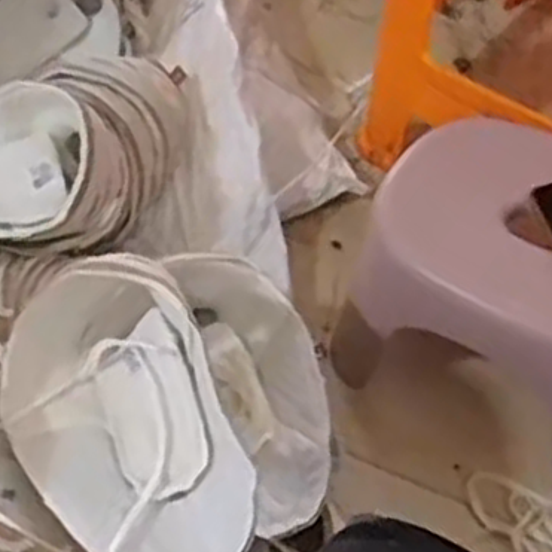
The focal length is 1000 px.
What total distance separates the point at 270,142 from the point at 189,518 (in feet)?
1.695

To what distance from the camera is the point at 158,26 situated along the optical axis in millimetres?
1142

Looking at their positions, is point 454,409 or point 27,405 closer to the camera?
point 27,405

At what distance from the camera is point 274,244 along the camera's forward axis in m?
1.033

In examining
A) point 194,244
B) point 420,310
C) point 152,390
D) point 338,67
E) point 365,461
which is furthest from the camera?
point 338,67

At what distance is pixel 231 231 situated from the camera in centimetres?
102.6

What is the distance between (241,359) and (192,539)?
0.665 ft

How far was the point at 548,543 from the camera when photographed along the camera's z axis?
2.804 feet

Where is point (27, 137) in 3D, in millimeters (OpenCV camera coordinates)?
(-247, -137, 983)

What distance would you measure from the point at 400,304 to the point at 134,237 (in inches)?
12.63

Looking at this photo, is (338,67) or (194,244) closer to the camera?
(194,244)

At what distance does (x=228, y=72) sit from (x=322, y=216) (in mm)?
185

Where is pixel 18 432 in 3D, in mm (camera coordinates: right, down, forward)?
(-184, 111, 716)

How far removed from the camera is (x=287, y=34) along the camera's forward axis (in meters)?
1.266

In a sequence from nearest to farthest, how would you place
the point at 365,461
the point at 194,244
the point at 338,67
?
the point at 365,461 < the point at 194,244 < the point at 338,67

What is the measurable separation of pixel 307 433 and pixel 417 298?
15.4 cm

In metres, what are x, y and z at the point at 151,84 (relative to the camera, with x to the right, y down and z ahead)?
(-0.124, -0.191, 0.985)

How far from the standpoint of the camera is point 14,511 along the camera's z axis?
0.703 meters

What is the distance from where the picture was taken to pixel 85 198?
0.918m

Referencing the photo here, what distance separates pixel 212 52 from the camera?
41.77 inches

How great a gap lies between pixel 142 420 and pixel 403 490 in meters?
0.299

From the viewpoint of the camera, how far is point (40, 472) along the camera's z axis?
2.241 feet

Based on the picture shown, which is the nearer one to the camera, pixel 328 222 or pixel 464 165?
pixel 464 165
